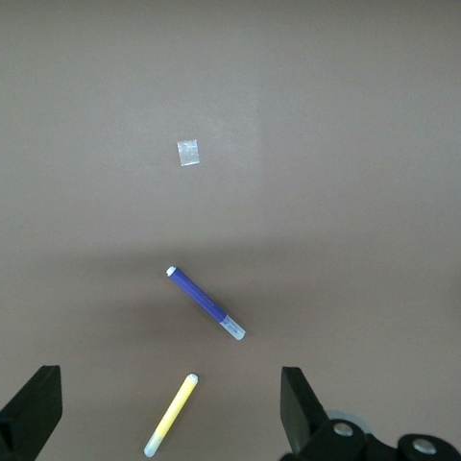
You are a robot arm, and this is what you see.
gap fingertips the purple pen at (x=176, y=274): 314 mm
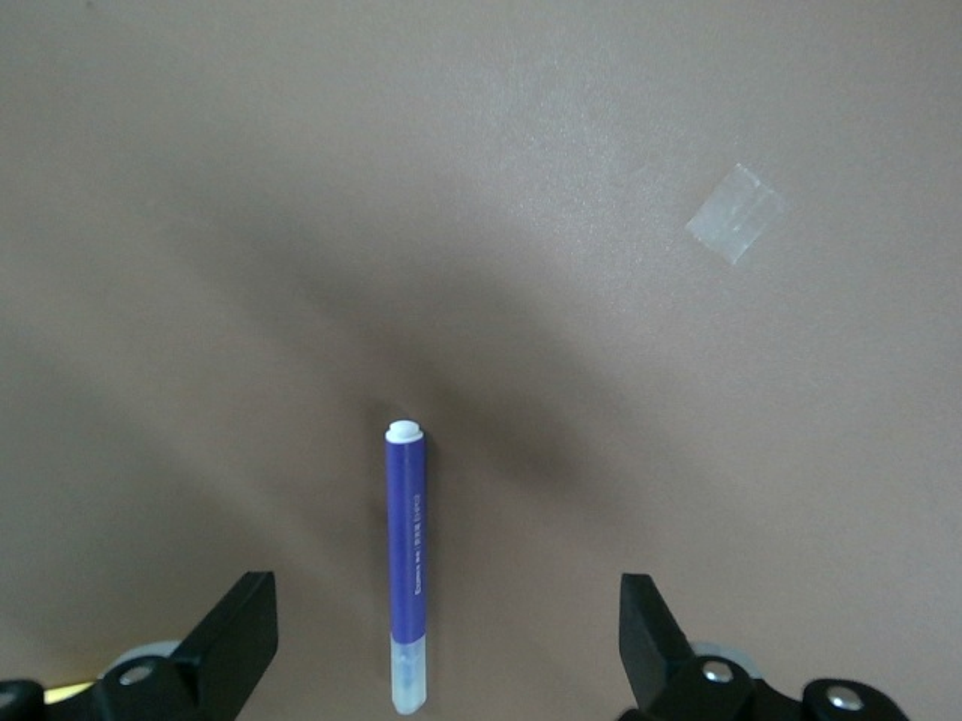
gap fingertips the purple pen: 79 mm
